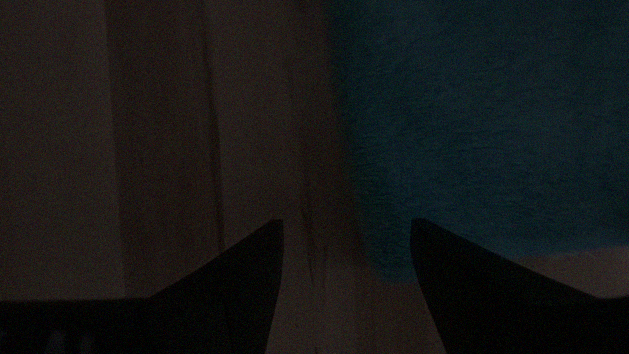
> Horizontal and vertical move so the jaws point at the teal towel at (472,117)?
right 5.3 centimetres, up 3.3 centimetres
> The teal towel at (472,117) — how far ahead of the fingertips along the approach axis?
3.8 centimetres
